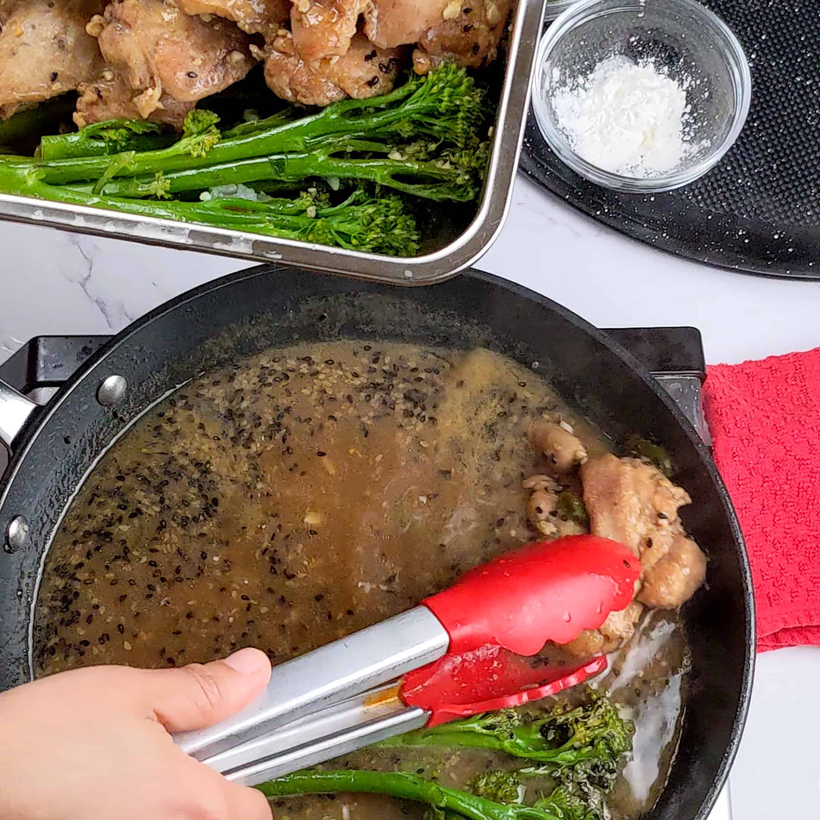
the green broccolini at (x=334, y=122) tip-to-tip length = 16.9 cm.
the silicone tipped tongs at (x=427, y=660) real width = 4.3 cm.
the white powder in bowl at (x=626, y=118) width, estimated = 5.4 cm.
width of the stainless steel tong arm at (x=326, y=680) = 1.9 cm.
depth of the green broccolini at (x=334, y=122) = 54.7 cm.
